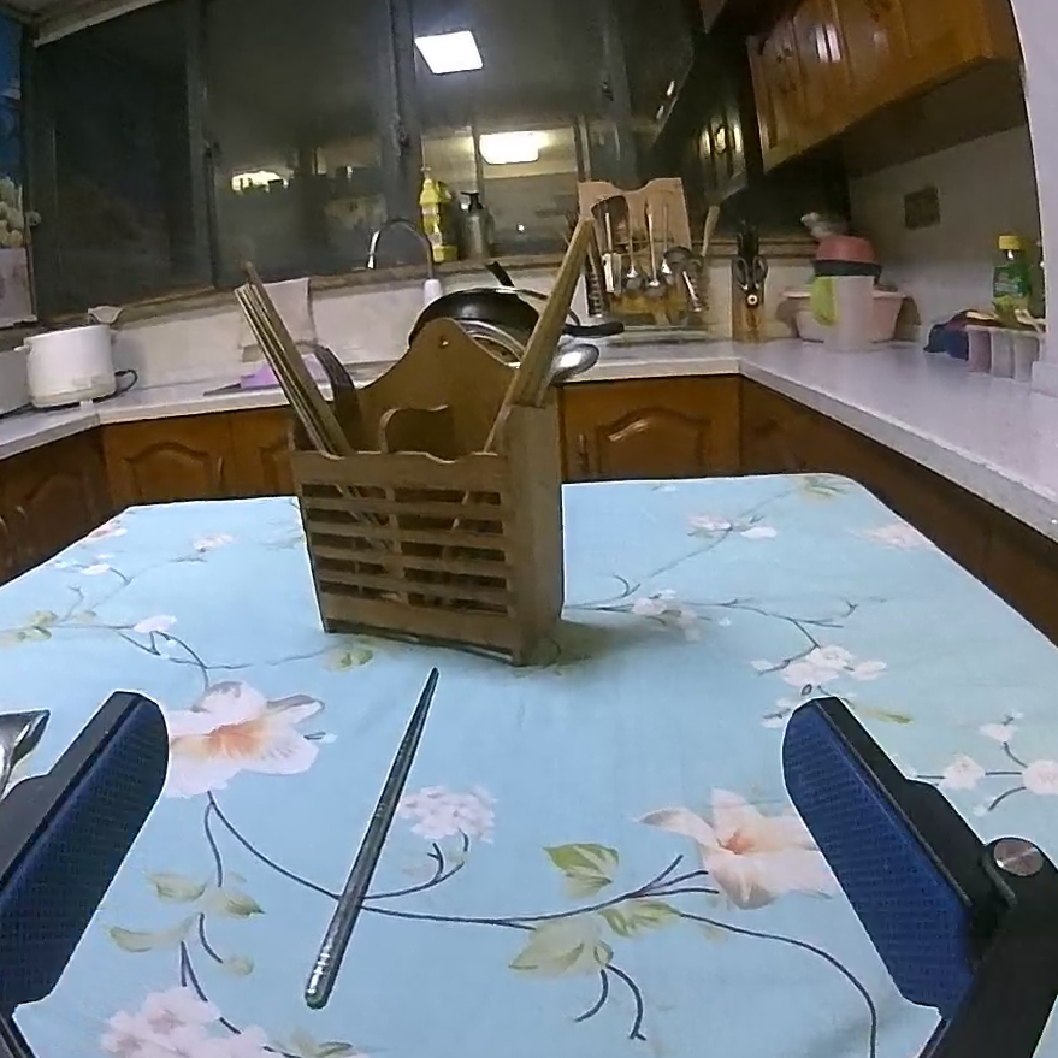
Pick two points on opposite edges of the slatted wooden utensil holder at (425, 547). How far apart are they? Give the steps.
Physical span ≈ 18.8 cm
Edge pixels: (426, 329), (426, 640)
Span in pixels = 640 - 329 = 311 px
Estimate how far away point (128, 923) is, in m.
0.21
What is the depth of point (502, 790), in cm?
28.6
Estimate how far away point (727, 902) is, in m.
0.21
